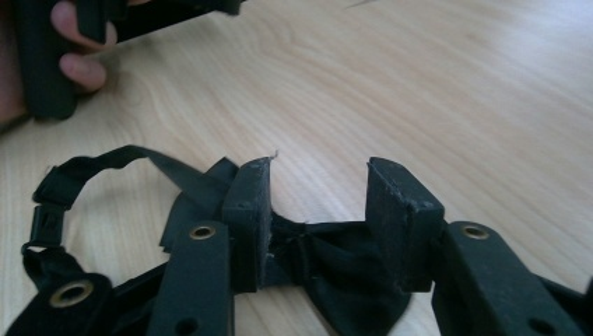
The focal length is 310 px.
the spot at (392, 259) z-depth - 81 millimeters
the spot at (255, 20) z-depth - 253 millimeters
the spot at (91, 228) z-depth - 138 millimeters
the spot at (126, 104) z-depth - 194 millimeters
